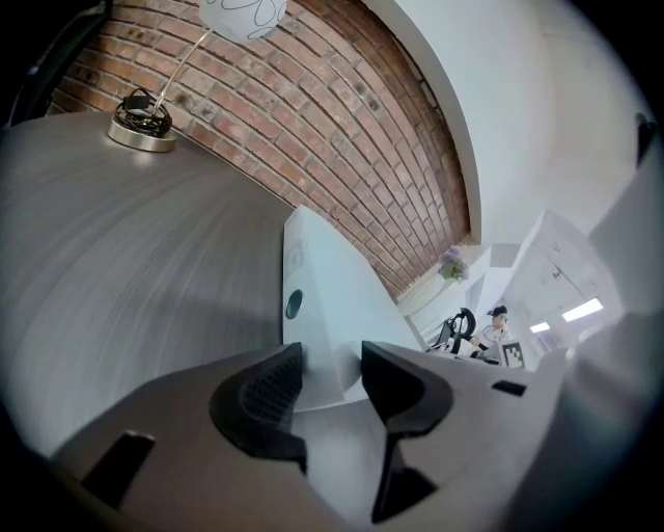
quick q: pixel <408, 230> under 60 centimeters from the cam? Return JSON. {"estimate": false}
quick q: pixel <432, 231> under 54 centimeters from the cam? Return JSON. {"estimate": false}
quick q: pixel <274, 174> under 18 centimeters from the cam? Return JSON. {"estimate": false}
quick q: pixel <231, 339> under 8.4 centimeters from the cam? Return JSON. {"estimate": false}
